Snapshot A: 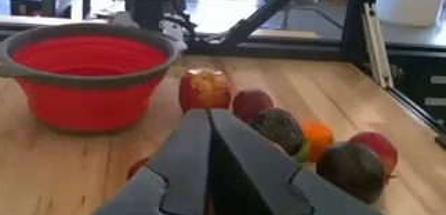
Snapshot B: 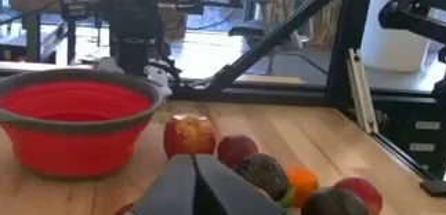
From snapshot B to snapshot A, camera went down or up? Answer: down
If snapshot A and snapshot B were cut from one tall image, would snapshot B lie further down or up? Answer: up
